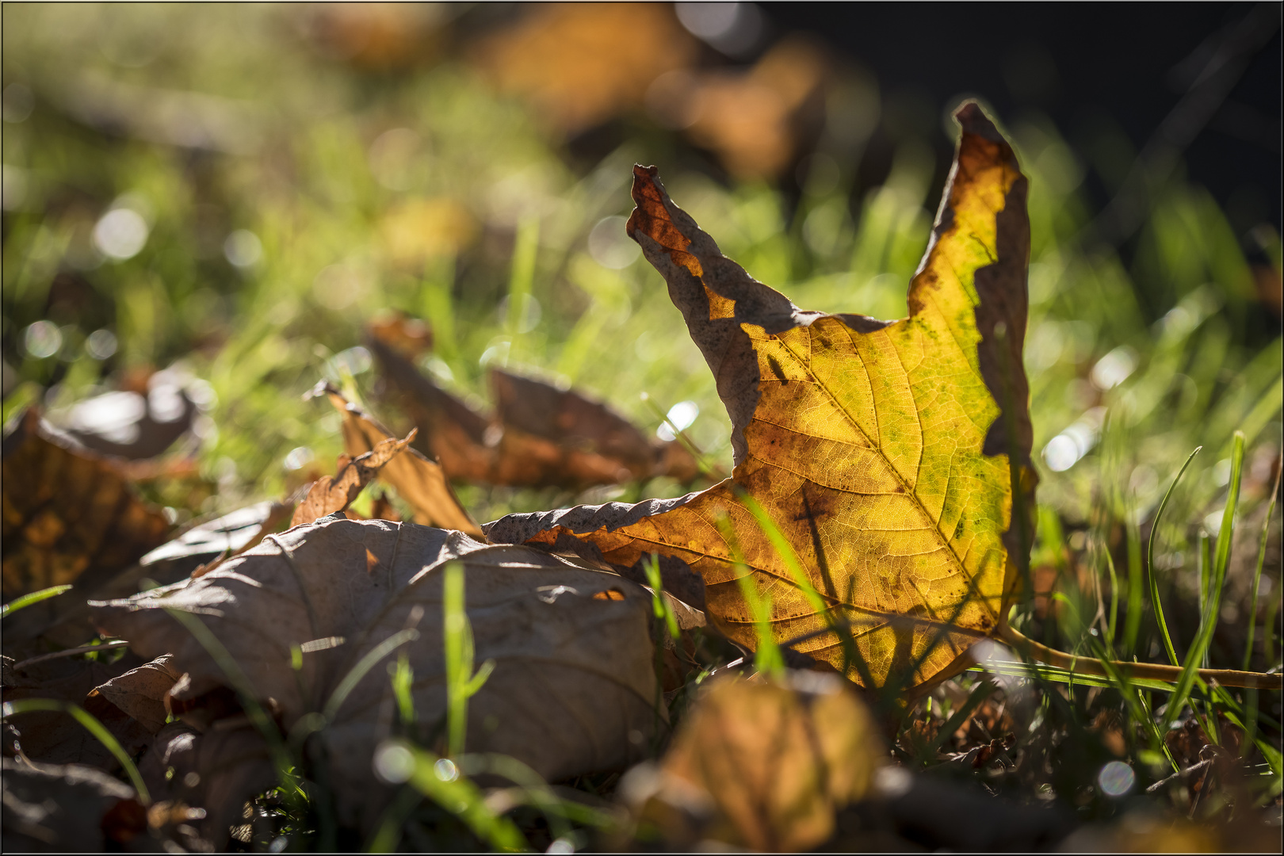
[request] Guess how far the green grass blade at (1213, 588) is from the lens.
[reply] ~21.8cm
